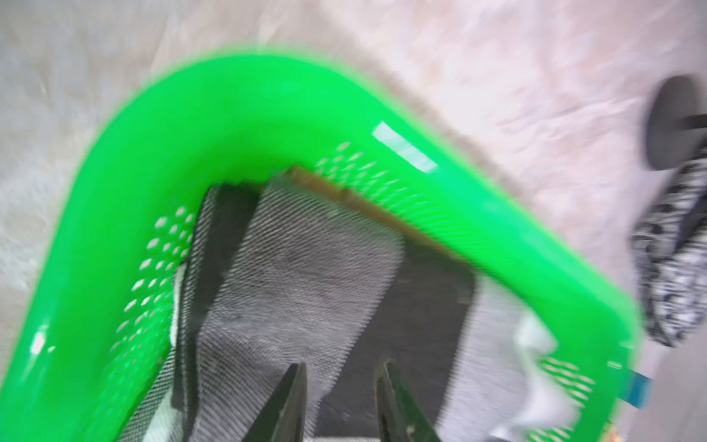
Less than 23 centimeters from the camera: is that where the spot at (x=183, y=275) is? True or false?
true

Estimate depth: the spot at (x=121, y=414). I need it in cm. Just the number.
12.4

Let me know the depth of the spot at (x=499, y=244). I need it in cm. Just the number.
16.9

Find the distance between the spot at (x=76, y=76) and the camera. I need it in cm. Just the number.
12.6

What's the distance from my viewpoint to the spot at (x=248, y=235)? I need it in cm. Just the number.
11.9

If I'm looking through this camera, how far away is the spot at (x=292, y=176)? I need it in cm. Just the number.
13.4

